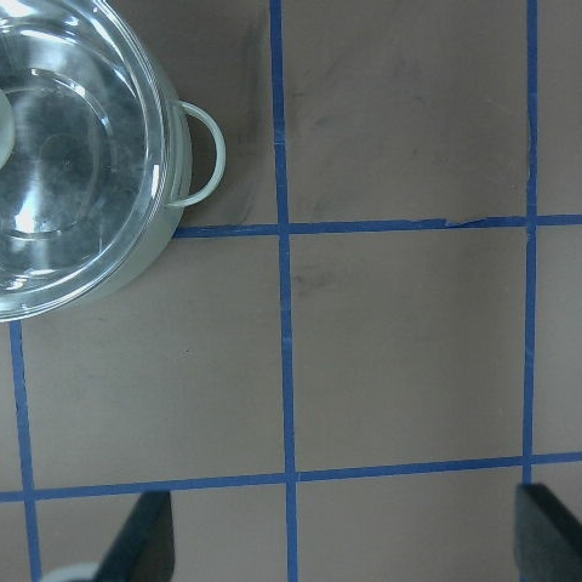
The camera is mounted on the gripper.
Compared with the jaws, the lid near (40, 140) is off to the left.
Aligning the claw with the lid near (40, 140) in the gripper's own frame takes 203 millimeters left and 146 millimeters up.
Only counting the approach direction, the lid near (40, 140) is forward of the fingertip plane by 268 millimeters.
